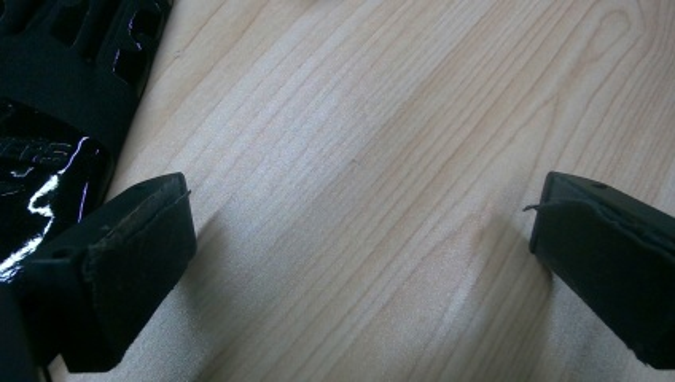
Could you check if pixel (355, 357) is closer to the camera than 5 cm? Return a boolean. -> False
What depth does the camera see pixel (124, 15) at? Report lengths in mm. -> Around 116 mm.
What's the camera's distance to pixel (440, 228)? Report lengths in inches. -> Depth: 4 in.
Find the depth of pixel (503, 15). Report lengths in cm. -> Approximately 13 cm.
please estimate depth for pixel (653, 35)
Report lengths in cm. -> 13 cm from the camera.
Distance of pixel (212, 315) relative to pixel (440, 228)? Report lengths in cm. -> approx 7 cm
